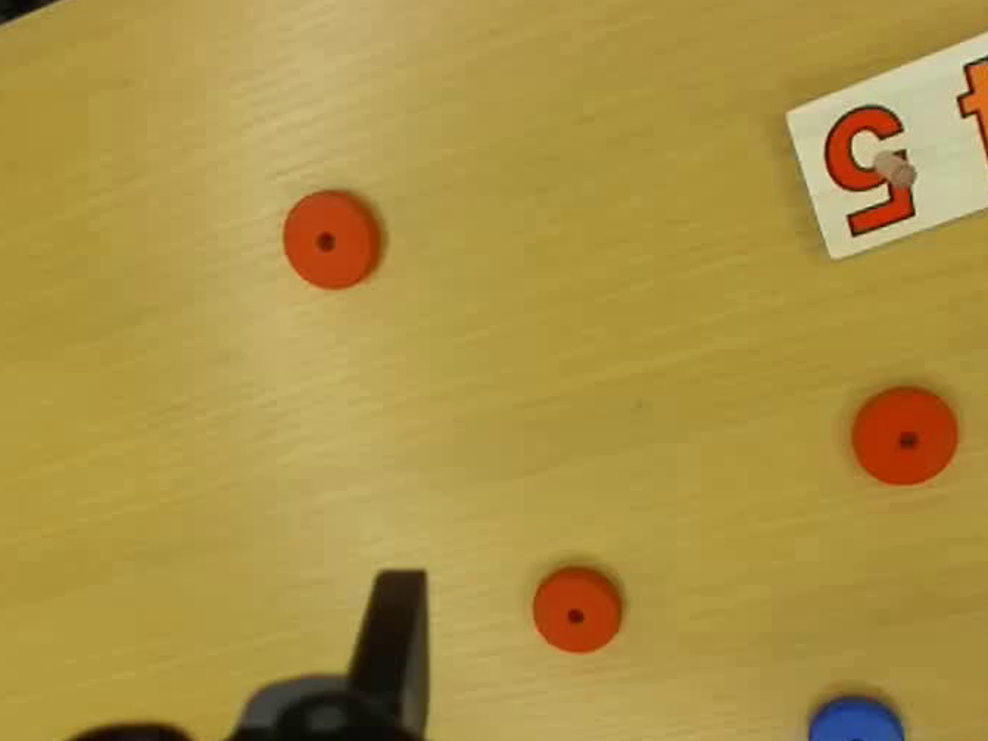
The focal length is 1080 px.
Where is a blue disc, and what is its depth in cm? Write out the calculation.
Pixel: (856, 732)
Endpoints: (809, 739), (903, 739)
Size in pixels = 903 - 809 = 94 px
Physical size ≈ 3.8 cm
Depth = focal length × physical size / size in pixels = 1080 × 3.8 / 94 = 43.7 cm
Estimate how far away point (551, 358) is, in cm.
42.4
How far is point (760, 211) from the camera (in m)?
0.390
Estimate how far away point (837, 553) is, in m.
0.431
